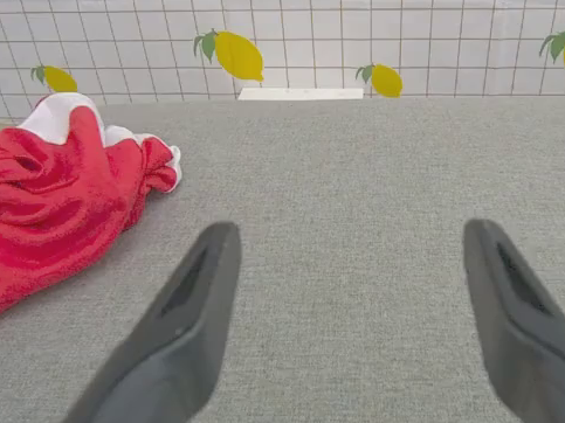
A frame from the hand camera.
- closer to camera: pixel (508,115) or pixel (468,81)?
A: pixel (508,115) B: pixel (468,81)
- A
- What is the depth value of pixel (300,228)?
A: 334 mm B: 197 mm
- A
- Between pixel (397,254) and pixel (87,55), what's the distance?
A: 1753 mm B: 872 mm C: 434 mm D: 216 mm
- B
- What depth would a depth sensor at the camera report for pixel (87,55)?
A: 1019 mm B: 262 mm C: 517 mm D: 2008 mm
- A
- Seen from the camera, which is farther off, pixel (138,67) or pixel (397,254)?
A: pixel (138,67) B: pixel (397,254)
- A
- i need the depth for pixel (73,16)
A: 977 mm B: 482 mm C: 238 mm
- A
